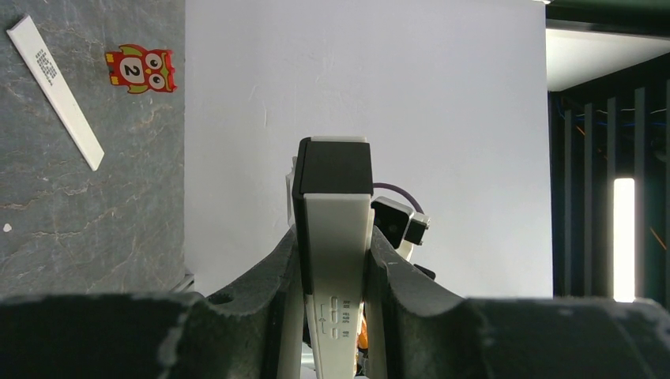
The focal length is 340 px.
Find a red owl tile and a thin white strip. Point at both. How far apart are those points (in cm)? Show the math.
Red owl tile: pixel (141, 66), depth ≈ 39.7 cm
Thin white strip: pixel (24, 35), depth ≈ 25.9 cm
Gap in the image plane ≈ 2.8 cm
Depth gap = 39.7 - 25.9 = 13.8 cm
Straight-line distance = √(gap in the image plane² + depth gap²) = √(2.8² + 13.8²) = 14.1 cm
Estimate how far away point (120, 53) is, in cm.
38.9
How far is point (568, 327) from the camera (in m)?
0.032
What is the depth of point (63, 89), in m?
0.306
